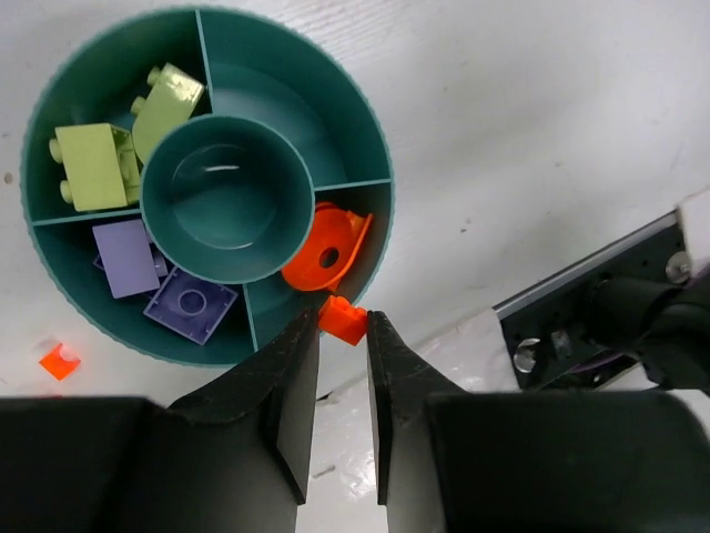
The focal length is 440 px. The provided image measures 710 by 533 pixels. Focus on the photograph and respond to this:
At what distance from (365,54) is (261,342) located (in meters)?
0.19

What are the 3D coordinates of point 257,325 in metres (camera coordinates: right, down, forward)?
(-0.051, 0.027, 0.222)

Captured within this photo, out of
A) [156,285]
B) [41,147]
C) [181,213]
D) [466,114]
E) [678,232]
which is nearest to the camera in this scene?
[41,147]

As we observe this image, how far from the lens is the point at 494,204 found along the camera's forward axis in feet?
1.08

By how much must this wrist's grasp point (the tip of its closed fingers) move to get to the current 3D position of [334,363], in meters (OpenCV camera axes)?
(-0.011, 0.049, 0.163)

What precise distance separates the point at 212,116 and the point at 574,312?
1.085ft

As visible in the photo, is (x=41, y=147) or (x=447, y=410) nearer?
(x=447, y=410)

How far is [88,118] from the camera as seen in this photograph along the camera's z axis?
0.610 ft

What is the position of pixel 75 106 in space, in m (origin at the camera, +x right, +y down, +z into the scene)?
(-0.114, -0.067, 0.173)

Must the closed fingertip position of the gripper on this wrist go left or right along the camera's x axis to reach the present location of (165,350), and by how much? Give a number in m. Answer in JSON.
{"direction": "left", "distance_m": 0.079}

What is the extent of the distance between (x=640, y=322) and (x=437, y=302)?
5.67 inches

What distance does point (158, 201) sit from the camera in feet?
0.60

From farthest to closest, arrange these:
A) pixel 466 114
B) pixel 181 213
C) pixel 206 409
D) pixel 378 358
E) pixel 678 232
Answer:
pixel 678 232
pixel 466 114
pixel 181 213
pixel 378 358
pixel 206 409

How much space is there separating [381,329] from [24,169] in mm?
143

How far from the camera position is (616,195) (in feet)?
1.19

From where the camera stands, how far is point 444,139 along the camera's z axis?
306mm

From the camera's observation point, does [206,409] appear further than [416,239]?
No

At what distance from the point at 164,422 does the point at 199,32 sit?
17.1cm

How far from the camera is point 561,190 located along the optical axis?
345 millimetres

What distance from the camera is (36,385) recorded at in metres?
0.26

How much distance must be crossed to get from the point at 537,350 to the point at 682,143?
0.22 metres

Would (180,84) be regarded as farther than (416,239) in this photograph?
No

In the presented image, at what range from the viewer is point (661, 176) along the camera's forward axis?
1.229 ft

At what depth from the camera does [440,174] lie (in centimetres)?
31.0

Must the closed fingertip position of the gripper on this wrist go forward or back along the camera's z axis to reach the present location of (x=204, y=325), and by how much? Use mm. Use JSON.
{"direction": "forward", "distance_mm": 59}

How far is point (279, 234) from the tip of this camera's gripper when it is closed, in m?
0.08

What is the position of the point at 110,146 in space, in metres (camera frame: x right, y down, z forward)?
(-0.095, -0.049, 0.165)
